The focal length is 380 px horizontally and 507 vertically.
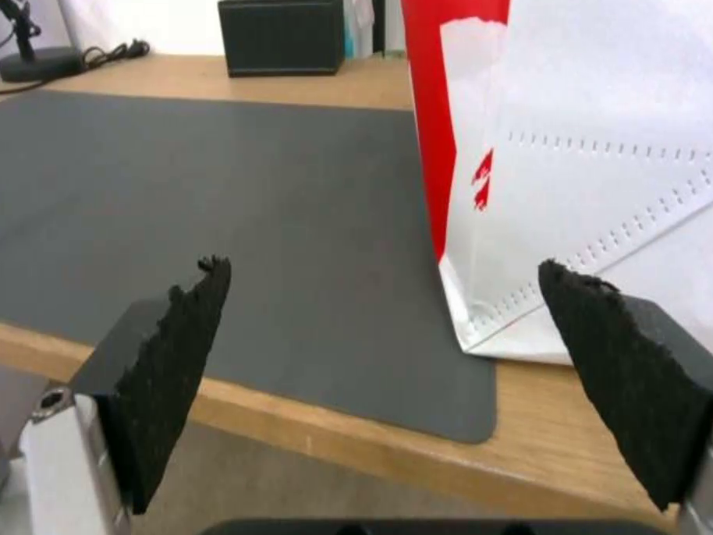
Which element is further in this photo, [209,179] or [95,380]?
[209,179]

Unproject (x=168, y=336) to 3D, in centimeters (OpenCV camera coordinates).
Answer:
(-4.4, 1.2, 9.0)

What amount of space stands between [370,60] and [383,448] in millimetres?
669

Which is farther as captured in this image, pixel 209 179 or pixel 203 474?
pixel 203 474

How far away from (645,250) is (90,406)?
0.697 feet

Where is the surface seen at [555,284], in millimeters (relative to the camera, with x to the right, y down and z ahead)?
(61, 4, 117)

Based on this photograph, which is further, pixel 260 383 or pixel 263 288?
pixel 263 288

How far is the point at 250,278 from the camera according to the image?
29.2 cm

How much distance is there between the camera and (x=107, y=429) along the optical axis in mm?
74

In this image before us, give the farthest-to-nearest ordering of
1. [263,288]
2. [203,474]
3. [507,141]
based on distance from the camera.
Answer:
1. [203,474]
2. [263,288]
3. [507,141]

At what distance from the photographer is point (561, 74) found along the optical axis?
161 millimetres

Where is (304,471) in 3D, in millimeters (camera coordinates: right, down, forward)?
(-140, 417, 1030)

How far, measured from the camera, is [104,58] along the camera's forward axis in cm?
83.3

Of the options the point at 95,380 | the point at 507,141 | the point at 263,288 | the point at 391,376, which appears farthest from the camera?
the point at 263,288

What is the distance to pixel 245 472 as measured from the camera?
104.2 cm

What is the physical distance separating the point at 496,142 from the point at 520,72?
25mm

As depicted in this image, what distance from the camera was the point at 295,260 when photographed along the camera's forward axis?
0.999ft

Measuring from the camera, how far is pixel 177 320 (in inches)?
3.70

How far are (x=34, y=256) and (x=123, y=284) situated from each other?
10.6 centimetres

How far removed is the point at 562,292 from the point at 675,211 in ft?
0.32

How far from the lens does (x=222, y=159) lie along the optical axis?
44.7 centimetres

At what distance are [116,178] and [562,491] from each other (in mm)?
468

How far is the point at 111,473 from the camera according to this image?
72 mm
